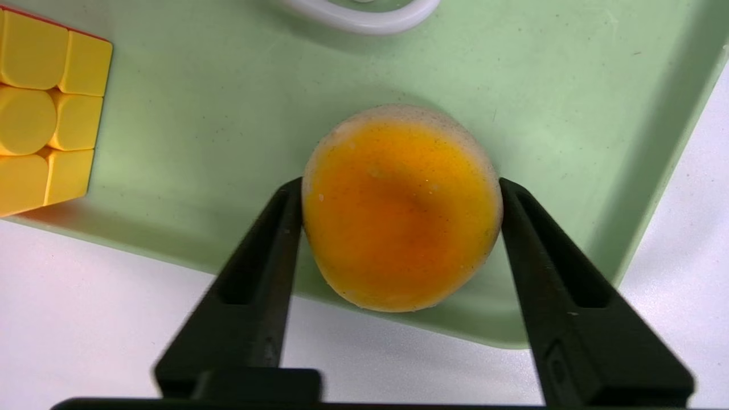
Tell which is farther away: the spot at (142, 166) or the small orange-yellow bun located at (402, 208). The spot at (142, 166).
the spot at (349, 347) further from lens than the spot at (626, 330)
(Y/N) Y
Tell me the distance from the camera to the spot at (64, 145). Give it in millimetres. That's 113mm.
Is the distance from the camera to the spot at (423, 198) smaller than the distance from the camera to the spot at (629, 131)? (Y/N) Y
